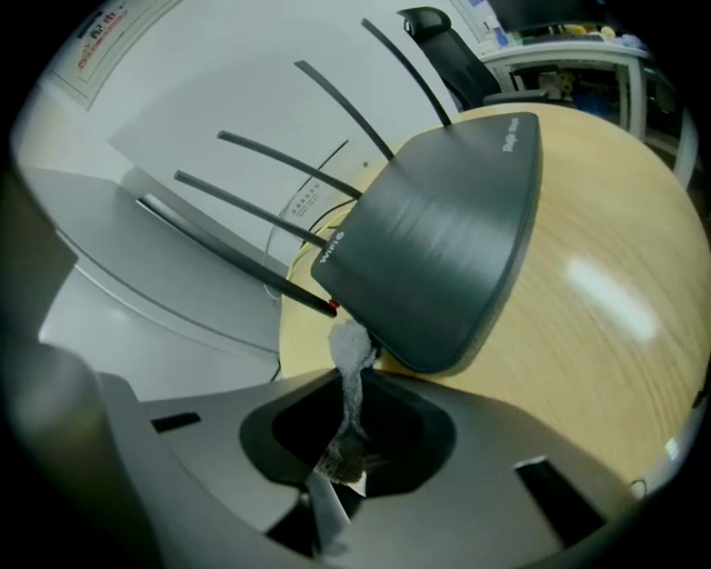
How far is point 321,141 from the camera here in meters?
0.379

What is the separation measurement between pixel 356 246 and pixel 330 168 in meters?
0.389

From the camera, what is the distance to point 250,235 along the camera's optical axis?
16.92 inches

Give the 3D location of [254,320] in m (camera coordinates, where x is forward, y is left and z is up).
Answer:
(0.362, 0.242, -0.088)

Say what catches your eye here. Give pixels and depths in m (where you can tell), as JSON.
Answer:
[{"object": "cloth", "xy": [351, 350], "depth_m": 0.108}, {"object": "round wooden desk", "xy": [600, 367]}, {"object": "router", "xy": [444, 245], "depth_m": 0.090}]

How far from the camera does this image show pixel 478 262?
0.238 feet

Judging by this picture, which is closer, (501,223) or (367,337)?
(501,223)

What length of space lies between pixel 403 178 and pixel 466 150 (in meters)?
0.066

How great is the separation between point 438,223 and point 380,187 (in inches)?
4.29

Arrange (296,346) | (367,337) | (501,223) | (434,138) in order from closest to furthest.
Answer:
(501,223)
(367,337)
(434,138)
(296,346)

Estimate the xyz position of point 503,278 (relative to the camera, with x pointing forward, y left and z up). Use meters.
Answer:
(0.063, -0.068, 0.003)

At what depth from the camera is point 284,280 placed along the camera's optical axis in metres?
0.137

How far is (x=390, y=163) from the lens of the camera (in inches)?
7.65

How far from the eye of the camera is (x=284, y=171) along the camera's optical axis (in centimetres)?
38.6

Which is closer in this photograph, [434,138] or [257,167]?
[434,138]

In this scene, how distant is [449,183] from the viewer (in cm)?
10.8

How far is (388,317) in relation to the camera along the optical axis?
0.094 metres

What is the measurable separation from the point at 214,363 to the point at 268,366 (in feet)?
0.306
